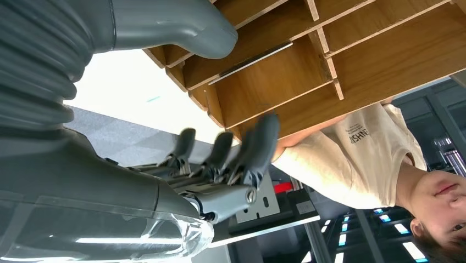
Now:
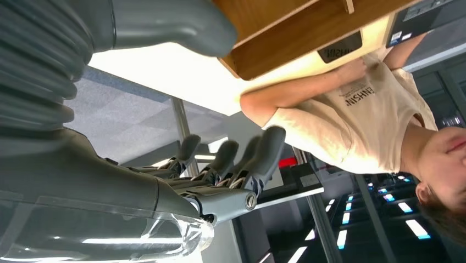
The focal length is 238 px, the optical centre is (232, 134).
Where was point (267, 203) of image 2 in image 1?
[264, 230]
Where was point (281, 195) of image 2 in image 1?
[277, 222]
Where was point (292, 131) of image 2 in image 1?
[288, 168]
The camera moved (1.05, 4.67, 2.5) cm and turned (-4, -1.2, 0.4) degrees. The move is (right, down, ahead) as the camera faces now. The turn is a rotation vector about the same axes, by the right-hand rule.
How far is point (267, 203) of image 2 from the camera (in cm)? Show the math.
In image 1: (264, 230)
Lens distortion: small
Without the rotation = (264, 230) rotated by (4, 1.2, -0.4) degrees = (269, 211)
Parallax in y = 211 - 203 = 8 px, too small to triangulate
Estimated depth: about 100.2 cm
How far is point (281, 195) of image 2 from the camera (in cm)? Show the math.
In image 1: (277, 222)
Lens distortion: small
Without the rotation = (277, 222) rotated by (4, 1.2, -0.4) degrees = (282, 204)
Parallax in y = 204 - 195 = 9 px, too small to triangulate
Estimated depth: about 99.8 cm
